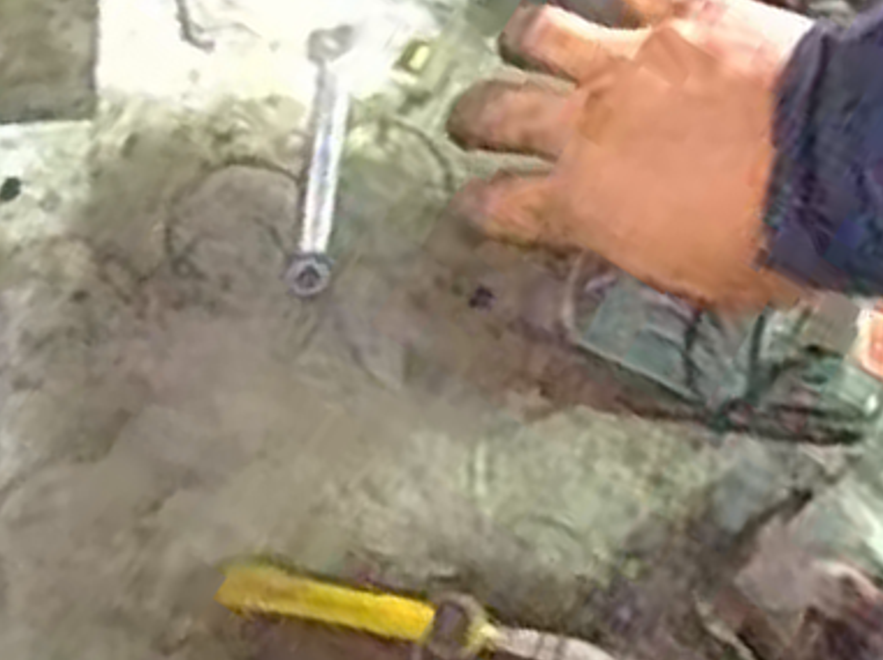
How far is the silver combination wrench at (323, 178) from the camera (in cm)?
79.2
